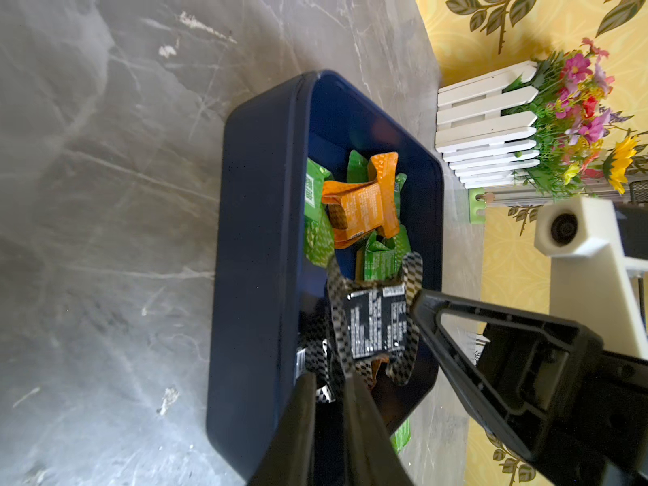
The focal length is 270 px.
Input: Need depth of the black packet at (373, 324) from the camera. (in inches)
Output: The depth is 6.4 inches.
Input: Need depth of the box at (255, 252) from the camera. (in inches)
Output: The depth is 4.8 inches.
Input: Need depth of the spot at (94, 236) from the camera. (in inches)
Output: The depth is 4.1 inches.
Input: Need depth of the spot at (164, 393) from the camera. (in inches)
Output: The depth is 5.0 inches.
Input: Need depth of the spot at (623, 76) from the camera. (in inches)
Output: The depth is 15.9 inches.
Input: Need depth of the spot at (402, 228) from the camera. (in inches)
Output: The depth is 10.4 inches.
